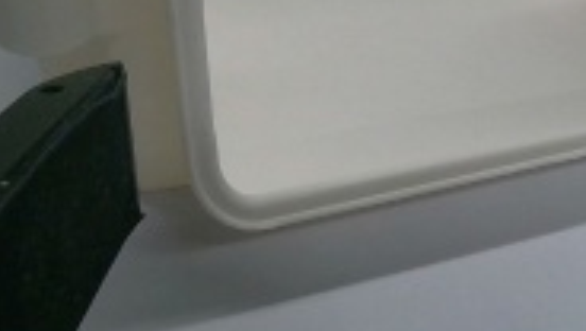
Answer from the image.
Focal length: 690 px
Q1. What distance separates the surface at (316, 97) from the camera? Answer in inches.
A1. Roughly 8.2 in from the viewpoint.

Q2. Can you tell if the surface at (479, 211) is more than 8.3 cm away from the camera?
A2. yes

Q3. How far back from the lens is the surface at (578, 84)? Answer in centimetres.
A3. It's about 22.1 cm away.

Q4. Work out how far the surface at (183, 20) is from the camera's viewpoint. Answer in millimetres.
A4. Its depth is about 119 mm.

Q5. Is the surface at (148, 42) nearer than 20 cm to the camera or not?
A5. yes

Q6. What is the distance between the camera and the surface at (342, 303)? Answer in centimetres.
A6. Its depth is about 16.2 cm.

